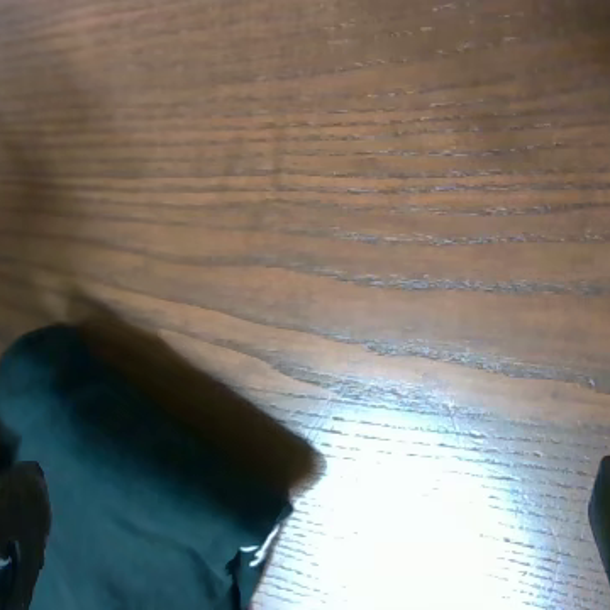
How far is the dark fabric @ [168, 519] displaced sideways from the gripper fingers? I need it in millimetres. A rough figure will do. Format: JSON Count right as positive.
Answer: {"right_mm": -64}
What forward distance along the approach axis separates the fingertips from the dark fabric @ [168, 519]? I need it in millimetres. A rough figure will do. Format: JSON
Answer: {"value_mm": 105}
